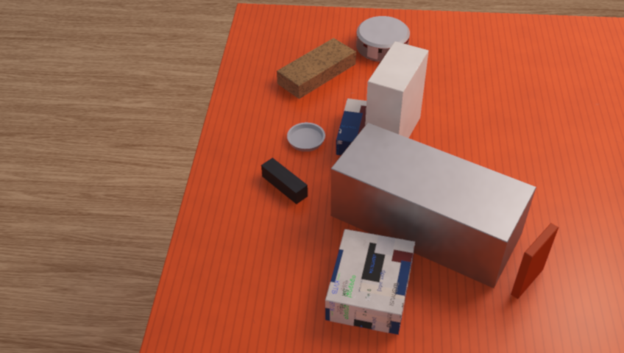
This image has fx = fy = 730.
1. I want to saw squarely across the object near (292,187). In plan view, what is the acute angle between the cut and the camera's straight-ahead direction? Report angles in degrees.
47
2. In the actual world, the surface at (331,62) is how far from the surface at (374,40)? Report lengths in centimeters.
8.2
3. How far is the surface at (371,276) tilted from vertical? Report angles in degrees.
90
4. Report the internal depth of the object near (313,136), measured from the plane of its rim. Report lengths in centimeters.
0.6
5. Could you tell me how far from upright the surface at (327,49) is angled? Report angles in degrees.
90
